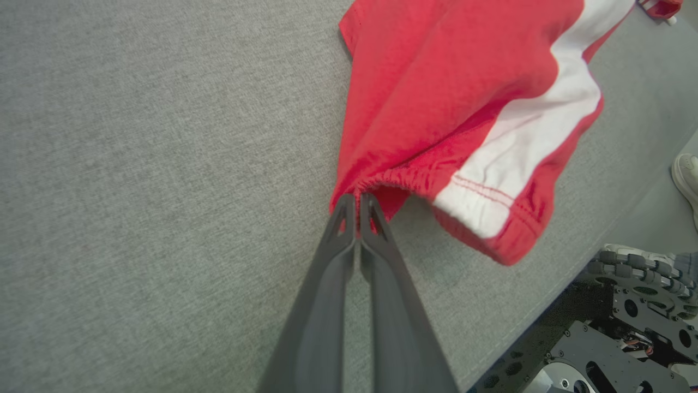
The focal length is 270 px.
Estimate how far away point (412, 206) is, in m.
0.141
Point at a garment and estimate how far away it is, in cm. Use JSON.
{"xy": [473, 100], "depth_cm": 10.0}
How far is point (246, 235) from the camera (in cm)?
11.9
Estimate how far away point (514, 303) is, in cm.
14.5
